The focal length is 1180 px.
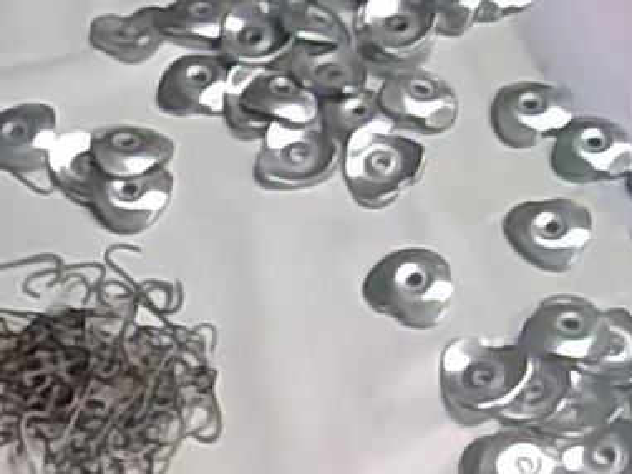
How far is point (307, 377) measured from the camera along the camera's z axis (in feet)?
1.56

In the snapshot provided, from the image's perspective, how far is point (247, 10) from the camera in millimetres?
579

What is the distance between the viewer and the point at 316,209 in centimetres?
52.4

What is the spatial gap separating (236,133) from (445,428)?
174 millimetres

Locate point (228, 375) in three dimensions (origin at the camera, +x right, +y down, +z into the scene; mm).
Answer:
(-34, 56, 479)

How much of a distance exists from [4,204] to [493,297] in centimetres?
21.6

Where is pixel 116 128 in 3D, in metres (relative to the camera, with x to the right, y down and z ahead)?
(-0.087, -0.048, 0.548)

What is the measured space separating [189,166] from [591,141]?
7.09 inches

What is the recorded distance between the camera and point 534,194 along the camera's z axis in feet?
1.72

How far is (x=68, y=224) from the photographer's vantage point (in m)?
0.53

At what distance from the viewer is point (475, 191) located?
0.53 metres

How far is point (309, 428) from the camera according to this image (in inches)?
18.25

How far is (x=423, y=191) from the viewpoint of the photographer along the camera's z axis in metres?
0.53

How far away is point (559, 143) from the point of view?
534 mm

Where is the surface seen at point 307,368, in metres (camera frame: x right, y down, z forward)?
(-0.003, 0.053, 0.478)
